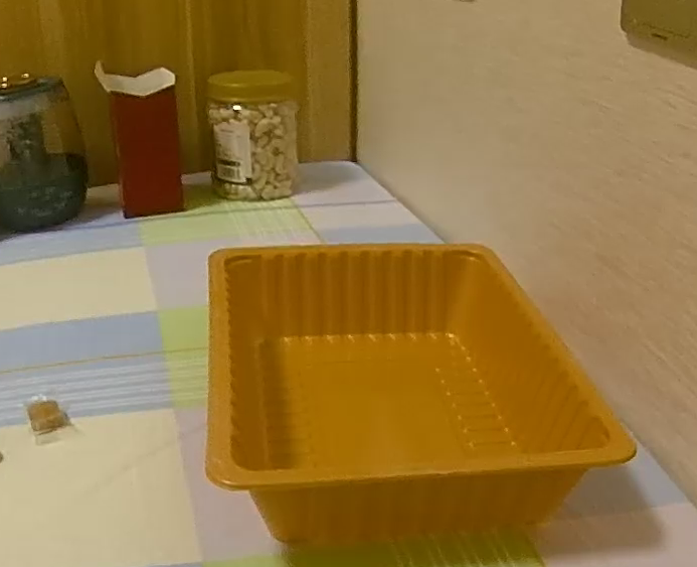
(1) Which one's nearer, point (328,479) or point (88,138)?
Solution: It's point (328,479).
(2) Under 0.42 m from the camera, point (95,240)? Answer yes or no.
Solution: No
(3) How far does the camera sit from point (389,560)? [m]
Solution: Approximately 0.362 m.
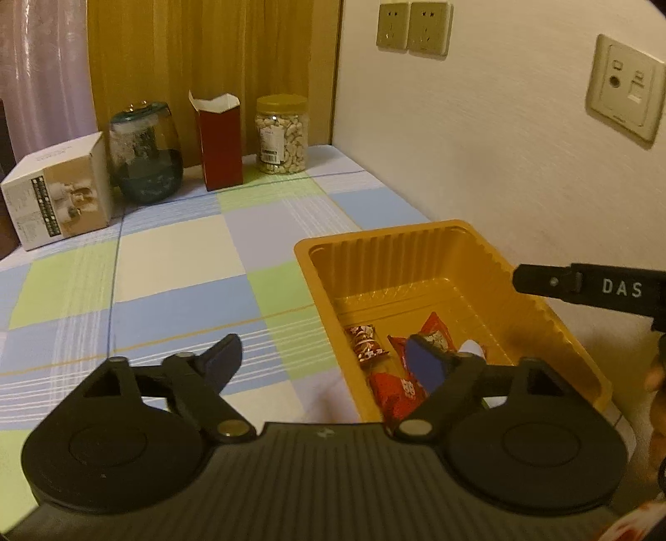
(4) Which one's nearer, point (531,266) or point (150,63)?
Solution: It's point (531,266).
(5) Under 0.8 m from the camera, point (449,247)? Answer yes or no.
Solution: Yes
(6) How far does the camera sit from point (84,117)? [m]
Solution: Approximately 0.408 m.
